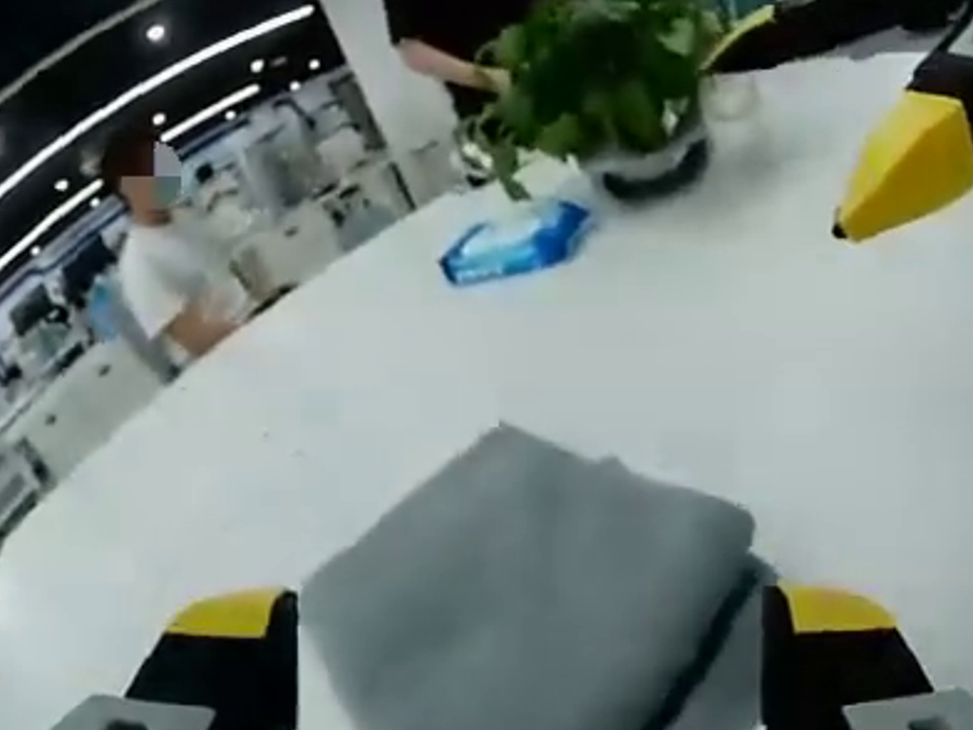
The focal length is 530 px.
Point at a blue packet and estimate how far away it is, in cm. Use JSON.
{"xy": [534, 239], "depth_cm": 56.3}
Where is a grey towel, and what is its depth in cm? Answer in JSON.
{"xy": [507, 634], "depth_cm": 19.4}
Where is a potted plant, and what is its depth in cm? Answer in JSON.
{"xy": [601, 63], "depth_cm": 51.7}
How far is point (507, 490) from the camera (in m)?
0.263
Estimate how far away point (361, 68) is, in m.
3.205
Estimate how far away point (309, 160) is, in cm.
297.0
